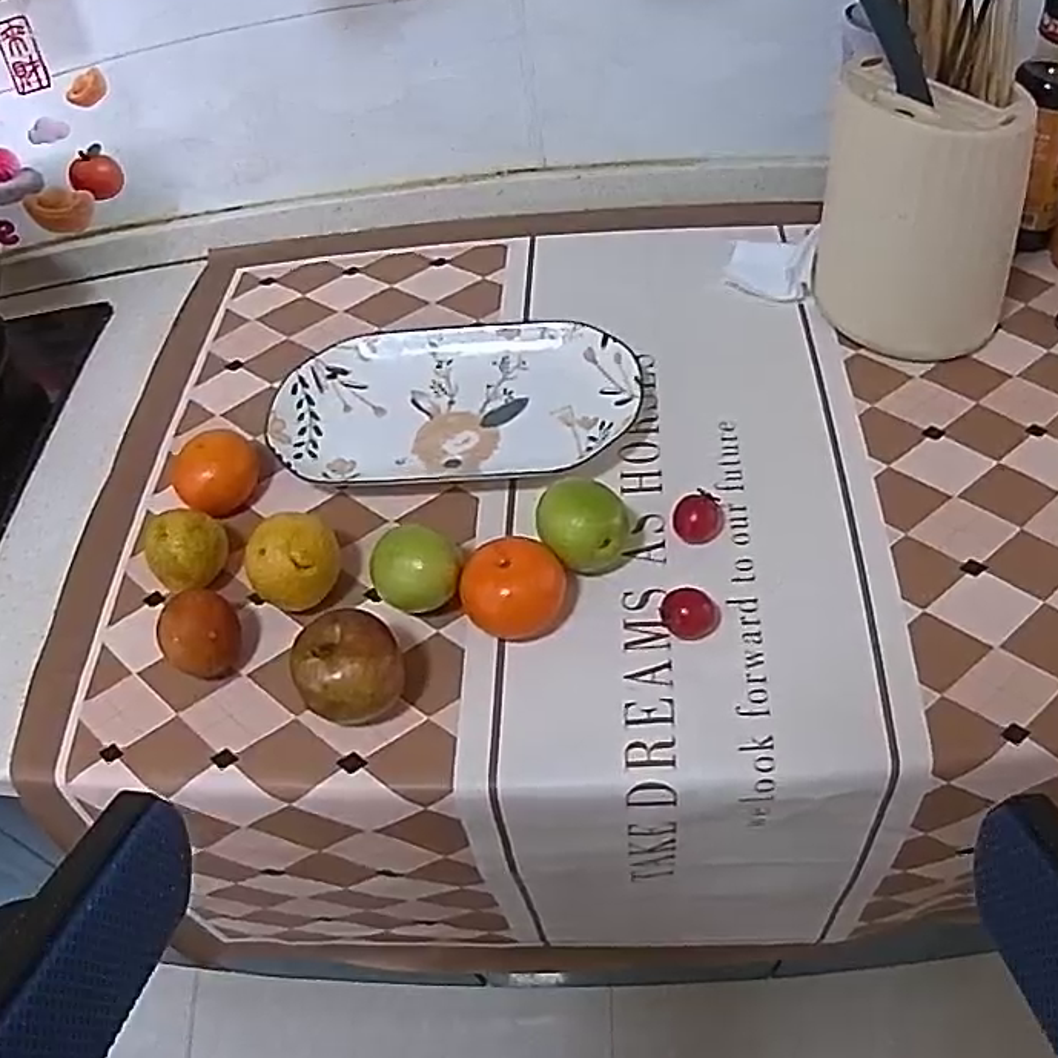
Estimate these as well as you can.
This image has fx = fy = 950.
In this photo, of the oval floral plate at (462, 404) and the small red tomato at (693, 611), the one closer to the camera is the small red tomato.
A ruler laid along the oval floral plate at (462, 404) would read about 28.4 cm.
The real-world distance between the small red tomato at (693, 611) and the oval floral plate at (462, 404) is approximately 25.1 cm.
